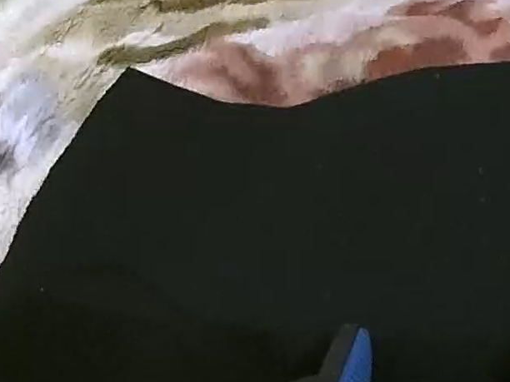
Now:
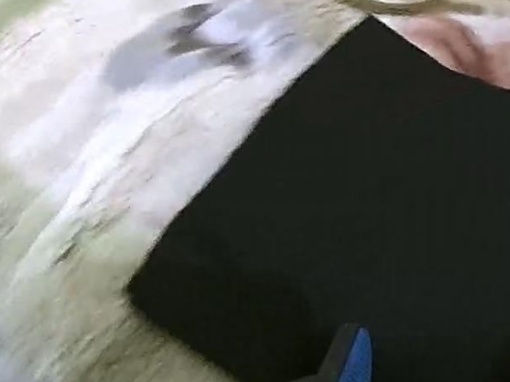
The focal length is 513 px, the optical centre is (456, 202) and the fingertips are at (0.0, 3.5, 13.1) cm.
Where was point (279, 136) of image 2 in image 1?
[49, 226]
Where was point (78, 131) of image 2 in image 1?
out of view
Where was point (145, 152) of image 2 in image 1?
out of view
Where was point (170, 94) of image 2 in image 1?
out of view
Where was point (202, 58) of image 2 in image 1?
out of view
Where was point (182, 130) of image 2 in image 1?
out of view
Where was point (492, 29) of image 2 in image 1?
[280, 39]
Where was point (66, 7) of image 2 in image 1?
out of view
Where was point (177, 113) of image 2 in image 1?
out of view
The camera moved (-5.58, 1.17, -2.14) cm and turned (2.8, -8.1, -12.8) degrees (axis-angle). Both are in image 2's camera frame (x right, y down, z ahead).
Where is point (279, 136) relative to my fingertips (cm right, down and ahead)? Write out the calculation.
In image 1: (49, 226)
Lens distortion: too large to triangulate
Estimated depth: about 16.1 cm
Right of the camera: about -5.8 cm
Down from the camera: about -2.2 cm
Offset = (right, down, depth) - fingertips = (-5.8, -2.2, 16.1) - (0.0, 3.5, 13.1) = (-5.8, -5.7, 3.0) cm
Between the fingers? no
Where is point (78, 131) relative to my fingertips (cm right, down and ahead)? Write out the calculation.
In image 1: out of view, so can't triangulate
Estimated depth: about 15.4 cm
Right of the camera: about -14.3 cm
Down from the camera: about -2.7 cm
Offset = (right, down, depth) - fingertips = (-14.3, -2.7, 15.4) - (0.0, 3.5, 13.1) = (-14.3, -6.2, 2.3) cm
Between the fingers? no
